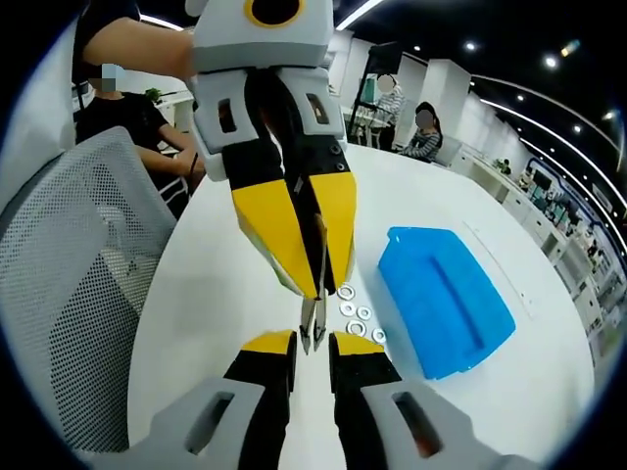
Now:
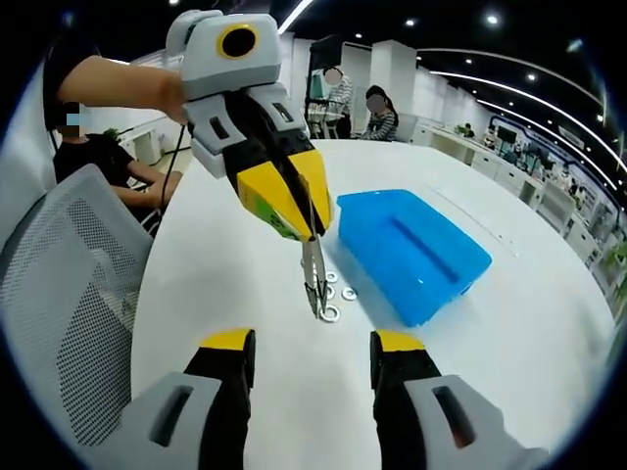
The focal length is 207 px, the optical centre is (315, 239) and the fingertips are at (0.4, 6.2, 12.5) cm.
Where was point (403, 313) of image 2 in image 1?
[425, 367]
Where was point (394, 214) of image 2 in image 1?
[435, 255]
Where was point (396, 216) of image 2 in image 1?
[437, 257]
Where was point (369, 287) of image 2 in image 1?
[400, 332]
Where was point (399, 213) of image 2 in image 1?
[440, 255]
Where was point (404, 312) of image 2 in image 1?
[426, 366]
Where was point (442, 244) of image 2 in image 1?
[475, 299]
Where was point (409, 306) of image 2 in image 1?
[432, 361]
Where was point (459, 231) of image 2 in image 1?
[494, 290]
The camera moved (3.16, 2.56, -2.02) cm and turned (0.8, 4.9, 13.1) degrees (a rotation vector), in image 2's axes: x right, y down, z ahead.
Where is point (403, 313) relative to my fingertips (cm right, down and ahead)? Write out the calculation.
Match in image 1: (425, 367)
Lens distortion: too large to triangulate
Estimated depth ≈ 17.2 cm
Right of the camera ≈ 8.2 cm
Down from the camera ≈ 7.0 cm
Offset = (right, down, depth) − fingertips = (8.2, 7.0, 17.2) − (0.4, 6.2, 12.5) = (7.8, 0.8, 4.7) cm
Would closing now pinch that exact spot? no
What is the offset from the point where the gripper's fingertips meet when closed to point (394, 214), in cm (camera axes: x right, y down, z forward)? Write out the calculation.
Match in image 1: (435, 255)
Lens distortion: too large to triangulate
Estimated depth ≈ 29.9 cm
Right of the camera ≈ 12.1 cm
Down from the camera ≈ -3.7 cm
Offset = (right, down, depth) − fingertips = (12.1, -3.7, 29.9) − (0.4, 6.2, 12.5) = (11.7, -9.9, 17.4) cm
Would closing now pinch that exact spot? no
